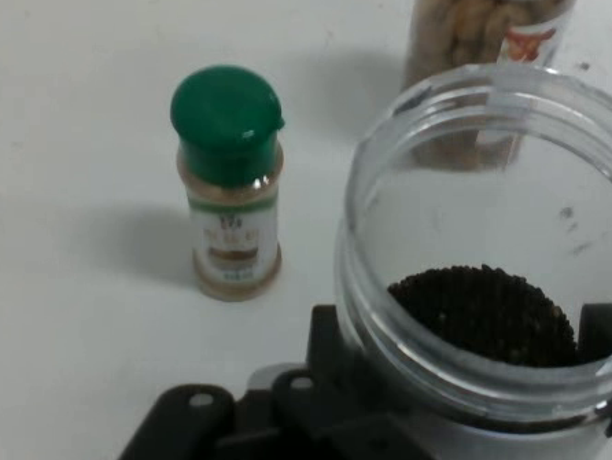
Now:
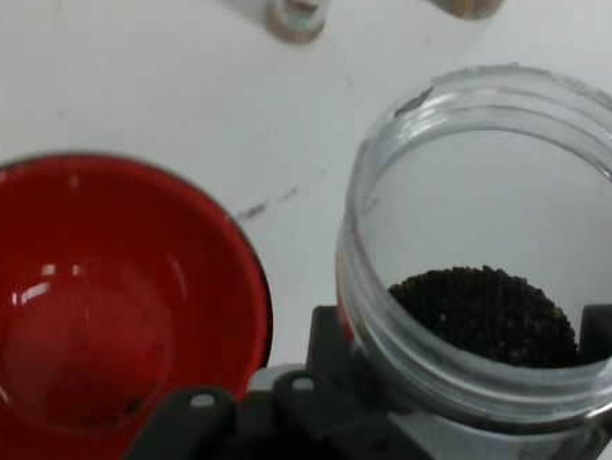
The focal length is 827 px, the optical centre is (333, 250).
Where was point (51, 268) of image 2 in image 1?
out of view
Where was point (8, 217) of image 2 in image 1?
out of view
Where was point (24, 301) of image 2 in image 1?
out of view
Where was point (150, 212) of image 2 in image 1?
out of view
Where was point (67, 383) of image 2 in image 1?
out of view
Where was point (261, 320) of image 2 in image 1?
out of view
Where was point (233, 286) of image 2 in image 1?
out of view
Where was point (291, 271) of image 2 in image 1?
out of view
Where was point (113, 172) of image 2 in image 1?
out of view
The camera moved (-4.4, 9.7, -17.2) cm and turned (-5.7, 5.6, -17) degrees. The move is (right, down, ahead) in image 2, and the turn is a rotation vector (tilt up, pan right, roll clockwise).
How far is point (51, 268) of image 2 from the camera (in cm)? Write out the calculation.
Same point in image 1: out of view, so can't triangulate
Estimated depth: about 39.9 cm
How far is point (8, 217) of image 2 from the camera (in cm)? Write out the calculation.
Same point in image 1: out of view, so can't triangulate
Estimated depth: about 37.1 cm
